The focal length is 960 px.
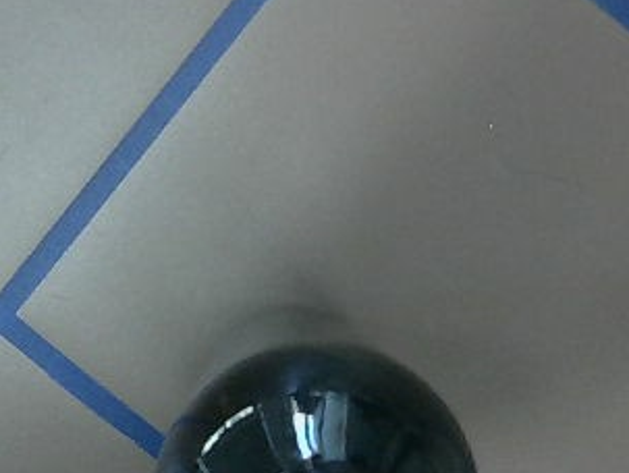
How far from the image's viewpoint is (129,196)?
36.5cm

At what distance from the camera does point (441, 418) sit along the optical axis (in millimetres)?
224

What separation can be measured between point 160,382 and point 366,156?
118 millimetres

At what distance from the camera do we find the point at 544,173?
35.9cm

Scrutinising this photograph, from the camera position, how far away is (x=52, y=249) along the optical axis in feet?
1.204

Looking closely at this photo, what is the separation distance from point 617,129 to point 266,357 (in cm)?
19.1

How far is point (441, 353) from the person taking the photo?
36.7cm

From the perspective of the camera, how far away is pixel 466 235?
0.362 meters

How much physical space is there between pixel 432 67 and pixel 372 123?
0.030 meters

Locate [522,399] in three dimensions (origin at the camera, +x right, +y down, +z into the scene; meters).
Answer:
(0.078, 0.062, 0.368)

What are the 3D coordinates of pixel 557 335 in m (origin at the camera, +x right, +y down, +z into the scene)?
(0.091, 0.037, 0.365)

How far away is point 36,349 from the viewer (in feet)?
1.218

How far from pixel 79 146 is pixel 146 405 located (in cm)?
10.4

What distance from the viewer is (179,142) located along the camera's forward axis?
362mm

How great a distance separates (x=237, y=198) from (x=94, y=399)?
0.097 metres

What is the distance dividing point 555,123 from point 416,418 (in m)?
0.174

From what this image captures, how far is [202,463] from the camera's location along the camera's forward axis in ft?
0.681

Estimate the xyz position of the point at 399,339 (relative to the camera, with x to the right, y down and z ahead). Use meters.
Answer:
(0.032, 0.039, 0.367)
